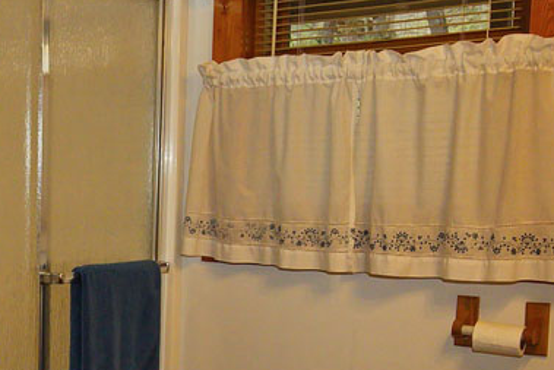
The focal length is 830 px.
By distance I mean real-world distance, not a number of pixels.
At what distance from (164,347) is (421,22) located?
4.20 ft

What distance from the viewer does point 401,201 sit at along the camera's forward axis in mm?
2183

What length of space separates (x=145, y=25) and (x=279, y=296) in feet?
3.06

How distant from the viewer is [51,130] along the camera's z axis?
2.23 m

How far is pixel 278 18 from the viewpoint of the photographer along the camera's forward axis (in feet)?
8.42

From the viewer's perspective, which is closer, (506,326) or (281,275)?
(506,326)

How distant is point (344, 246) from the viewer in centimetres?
226

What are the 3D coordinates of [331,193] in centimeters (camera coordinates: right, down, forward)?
(15, 3, 228)

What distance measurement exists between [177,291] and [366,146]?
831 mm

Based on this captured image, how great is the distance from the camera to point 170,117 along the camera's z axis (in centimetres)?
263

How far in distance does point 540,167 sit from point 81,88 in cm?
125

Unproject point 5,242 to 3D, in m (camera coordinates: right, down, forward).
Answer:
(-0.70, 0.15, 2.11)

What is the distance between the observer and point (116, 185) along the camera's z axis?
2.47 meters

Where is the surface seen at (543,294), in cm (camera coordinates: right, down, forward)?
(66, 27, 206)

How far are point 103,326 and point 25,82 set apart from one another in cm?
70

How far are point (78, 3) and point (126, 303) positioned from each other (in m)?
0.86

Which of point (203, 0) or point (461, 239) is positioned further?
point (203, 0)

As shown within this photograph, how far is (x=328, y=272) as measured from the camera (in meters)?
2.34

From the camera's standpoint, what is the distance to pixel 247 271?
256 cm

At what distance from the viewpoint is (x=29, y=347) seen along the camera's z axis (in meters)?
2.19
